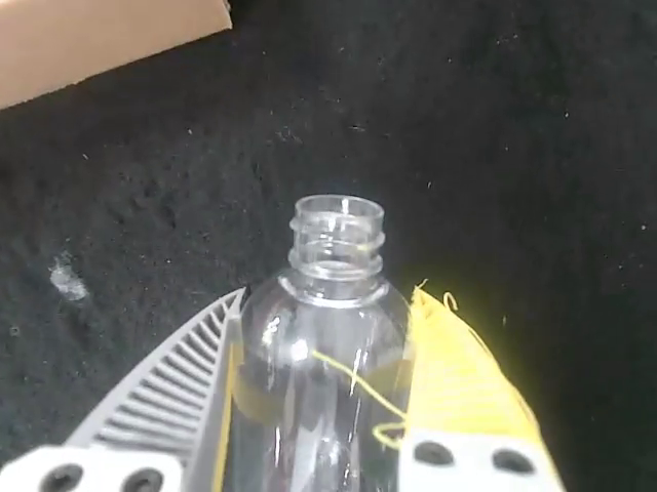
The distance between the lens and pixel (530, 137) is 15.6 centimeters.
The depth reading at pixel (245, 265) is 15.9 centimeters.
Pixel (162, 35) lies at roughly 14.5 centimeters from the camera.
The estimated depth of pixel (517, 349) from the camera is 15.8 centimeters.
